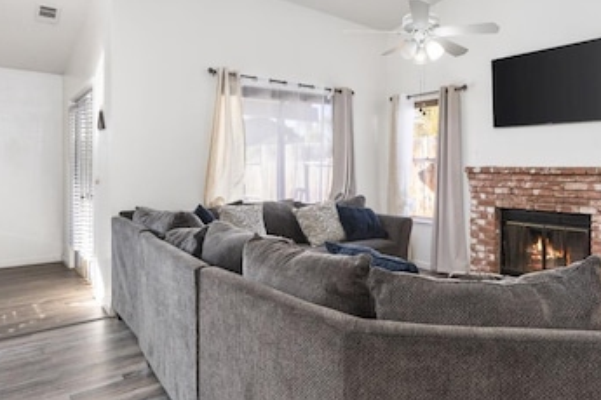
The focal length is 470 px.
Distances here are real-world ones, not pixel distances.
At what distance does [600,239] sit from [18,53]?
20.8ft

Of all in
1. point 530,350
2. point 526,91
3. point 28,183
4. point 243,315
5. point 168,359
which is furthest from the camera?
point 28,183

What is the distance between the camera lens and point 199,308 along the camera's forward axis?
216 cm

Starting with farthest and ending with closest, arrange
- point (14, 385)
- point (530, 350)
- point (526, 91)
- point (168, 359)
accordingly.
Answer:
1. point (526, 91)
2. point (14, 385)
3. point (168, 359)
4. point (530, 350)

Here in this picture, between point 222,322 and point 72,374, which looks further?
point 72,374

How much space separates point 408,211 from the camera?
18.4 feet

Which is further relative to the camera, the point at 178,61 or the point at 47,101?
the point at 47,101

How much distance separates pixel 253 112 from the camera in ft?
16.6

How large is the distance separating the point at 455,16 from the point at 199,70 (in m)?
2.81

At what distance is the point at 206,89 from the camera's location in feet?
15.3

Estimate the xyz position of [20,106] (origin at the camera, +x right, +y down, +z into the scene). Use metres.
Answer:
(-3.25, -1.16, 6.43)

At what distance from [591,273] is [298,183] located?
4.18 m

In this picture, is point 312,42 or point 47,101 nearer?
point 312,42

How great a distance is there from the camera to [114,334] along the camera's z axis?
12.7 ft

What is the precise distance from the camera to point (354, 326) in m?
1.31

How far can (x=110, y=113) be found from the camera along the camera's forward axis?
4239mm

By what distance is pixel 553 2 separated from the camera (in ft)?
12.5

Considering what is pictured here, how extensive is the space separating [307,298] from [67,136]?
19.0ft

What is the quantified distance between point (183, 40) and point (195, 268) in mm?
2943

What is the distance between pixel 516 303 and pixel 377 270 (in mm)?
422

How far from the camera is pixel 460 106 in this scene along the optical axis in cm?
481

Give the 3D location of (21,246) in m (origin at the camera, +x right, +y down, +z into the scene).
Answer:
(-3.20, 0.51, 6.52)

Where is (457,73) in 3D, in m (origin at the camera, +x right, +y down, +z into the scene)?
(1.73, -1.39, 4.85)
